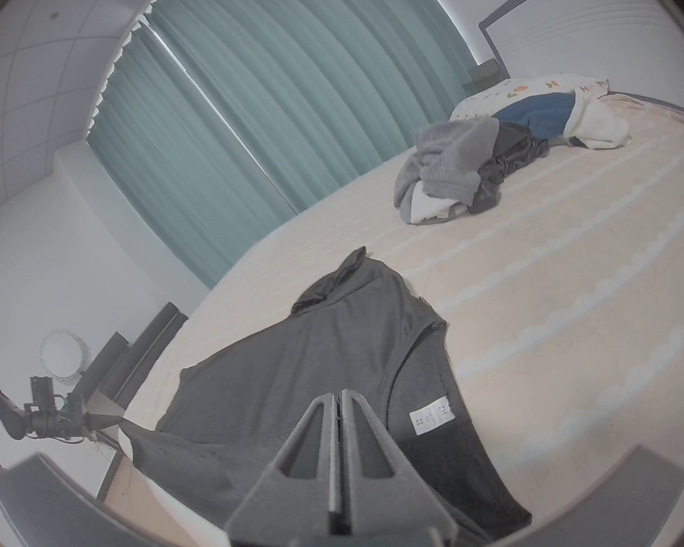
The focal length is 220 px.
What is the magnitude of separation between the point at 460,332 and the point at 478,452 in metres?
0.10

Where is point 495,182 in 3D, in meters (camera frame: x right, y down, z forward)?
(0.259, -0.155, 0.309)

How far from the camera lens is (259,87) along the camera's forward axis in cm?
115.4

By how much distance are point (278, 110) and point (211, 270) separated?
1.83 meters

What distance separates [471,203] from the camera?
0.29m

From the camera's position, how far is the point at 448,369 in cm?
16.1

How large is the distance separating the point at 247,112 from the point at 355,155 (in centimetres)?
85.0

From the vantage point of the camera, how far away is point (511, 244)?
21.7 cm

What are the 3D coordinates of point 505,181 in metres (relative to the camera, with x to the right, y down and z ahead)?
(0.291, -0.165, 0.318)

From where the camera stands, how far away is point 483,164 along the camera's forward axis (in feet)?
1.02

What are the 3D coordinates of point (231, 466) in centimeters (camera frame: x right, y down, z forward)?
(-12.5, 21.9, 17.5)

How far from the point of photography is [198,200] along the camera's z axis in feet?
5.70

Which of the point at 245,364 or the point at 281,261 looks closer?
the point at 245,364

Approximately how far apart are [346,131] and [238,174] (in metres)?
0.92

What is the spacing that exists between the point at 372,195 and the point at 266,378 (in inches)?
24.62

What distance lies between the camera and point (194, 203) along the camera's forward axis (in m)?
1.76

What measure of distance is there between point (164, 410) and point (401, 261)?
0.65 m

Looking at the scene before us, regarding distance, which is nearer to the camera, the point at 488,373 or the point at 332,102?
the point at 488,373

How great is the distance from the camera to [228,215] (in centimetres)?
180.8

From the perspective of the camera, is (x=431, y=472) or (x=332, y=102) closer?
(x=431, y=472)

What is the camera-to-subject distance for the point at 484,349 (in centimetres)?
15.6

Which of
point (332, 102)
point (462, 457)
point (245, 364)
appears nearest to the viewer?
point (462, 457)

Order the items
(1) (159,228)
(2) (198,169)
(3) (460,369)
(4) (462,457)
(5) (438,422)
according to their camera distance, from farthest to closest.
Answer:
(1) (159,228)
(2) (198,169)
(3) (460,369)
(5) (438,422)
(4) (462,457)
